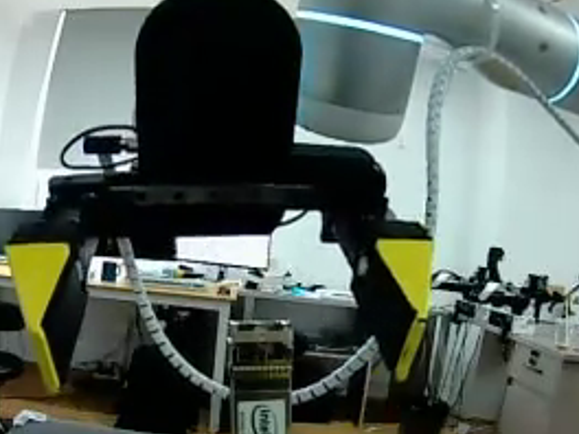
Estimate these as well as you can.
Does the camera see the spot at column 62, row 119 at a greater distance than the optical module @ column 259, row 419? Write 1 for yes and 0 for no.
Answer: 1
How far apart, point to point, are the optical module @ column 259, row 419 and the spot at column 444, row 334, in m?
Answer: Around 2.680 metres
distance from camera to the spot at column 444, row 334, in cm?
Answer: Around 254.4 centimetres
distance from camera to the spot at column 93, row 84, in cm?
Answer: Around 292.6 centimetres
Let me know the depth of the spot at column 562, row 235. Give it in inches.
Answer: Around 112.3 inches
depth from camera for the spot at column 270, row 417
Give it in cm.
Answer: Around 10.3 centimetres
